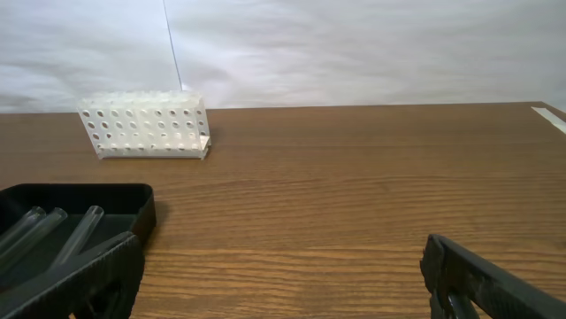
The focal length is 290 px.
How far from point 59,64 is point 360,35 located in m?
0.597

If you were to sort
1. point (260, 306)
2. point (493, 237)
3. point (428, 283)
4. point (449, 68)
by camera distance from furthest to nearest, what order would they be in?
point (449, 68) > point (493, 237) > point (260, 306) > point (428, 283)

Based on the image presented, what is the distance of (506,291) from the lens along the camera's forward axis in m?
0.065

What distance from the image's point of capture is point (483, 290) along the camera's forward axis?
7.0 centimetres

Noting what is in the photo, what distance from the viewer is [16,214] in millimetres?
341

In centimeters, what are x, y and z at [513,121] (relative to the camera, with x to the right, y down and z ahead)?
(43.3, -7.6, 53.7)

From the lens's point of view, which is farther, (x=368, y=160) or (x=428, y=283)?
(x=368, y=160)

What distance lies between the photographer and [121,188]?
0.331m

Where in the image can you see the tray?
[142,206]

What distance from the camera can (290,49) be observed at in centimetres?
56.0

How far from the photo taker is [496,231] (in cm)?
32.0

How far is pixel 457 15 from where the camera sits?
517mm

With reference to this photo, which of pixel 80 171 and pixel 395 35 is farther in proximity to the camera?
pixel 395 35

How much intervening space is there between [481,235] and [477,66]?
40.1 centimetres

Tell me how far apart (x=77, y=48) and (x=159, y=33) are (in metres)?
0.169

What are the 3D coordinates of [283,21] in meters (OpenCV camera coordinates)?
(0.003, -0.259, 0.533)

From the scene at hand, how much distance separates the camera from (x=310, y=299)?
260 mm

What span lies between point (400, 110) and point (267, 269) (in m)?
0.457
